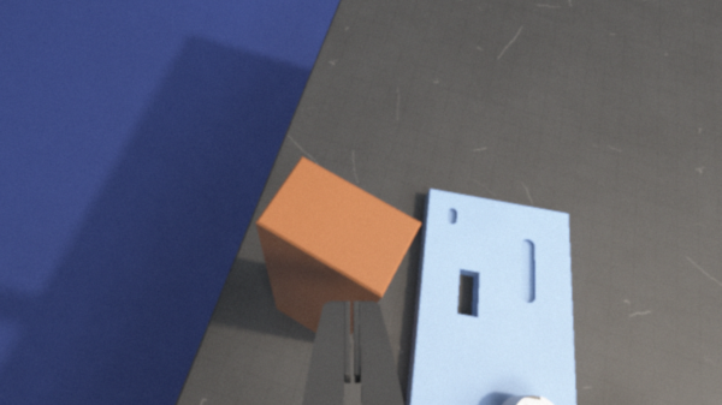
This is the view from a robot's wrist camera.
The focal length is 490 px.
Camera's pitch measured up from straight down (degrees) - 22 degrees
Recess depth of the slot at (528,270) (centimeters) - 0.4 centimeters
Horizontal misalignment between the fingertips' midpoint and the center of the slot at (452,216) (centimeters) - 13.5 centimeters
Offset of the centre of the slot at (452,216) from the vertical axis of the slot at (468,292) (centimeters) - 5.6 centimeters
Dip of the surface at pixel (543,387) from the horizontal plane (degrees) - 0 degrees
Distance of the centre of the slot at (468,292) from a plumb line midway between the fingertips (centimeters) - 10.8 centimeters
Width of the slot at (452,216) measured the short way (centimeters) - 0.7 centimeters
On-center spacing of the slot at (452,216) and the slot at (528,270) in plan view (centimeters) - 6.4 centimeters
